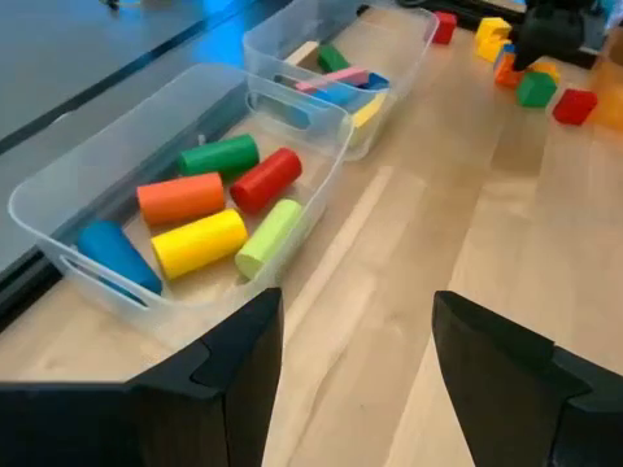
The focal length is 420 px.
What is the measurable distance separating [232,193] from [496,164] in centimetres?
26.9

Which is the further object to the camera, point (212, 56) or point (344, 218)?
point (212, 56)

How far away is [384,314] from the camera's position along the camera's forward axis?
0.30m

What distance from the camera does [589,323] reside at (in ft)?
1.02

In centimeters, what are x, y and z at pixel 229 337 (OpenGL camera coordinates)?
(-1.5, -1.9, -7.6)

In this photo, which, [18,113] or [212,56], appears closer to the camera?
[18,113]

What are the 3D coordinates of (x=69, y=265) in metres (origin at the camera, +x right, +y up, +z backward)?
(-0.133, -0.018, -0.229)

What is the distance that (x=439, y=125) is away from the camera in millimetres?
458

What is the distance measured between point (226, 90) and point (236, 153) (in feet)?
0.17

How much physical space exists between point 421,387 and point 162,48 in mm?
2261

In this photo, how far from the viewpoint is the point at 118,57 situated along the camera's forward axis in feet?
6.57

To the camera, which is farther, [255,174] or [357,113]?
[357,113]

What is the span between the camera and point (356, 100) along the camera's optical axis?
0.39 meters

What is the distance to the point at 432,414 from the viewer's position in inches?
10.05

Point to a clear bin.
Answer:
(61, 195)

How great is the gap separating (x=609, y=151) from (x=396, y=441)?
41.4cm

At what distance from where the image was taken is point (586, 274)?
0.34 meters

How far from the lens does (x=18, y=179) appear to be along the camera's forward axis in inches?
57.60
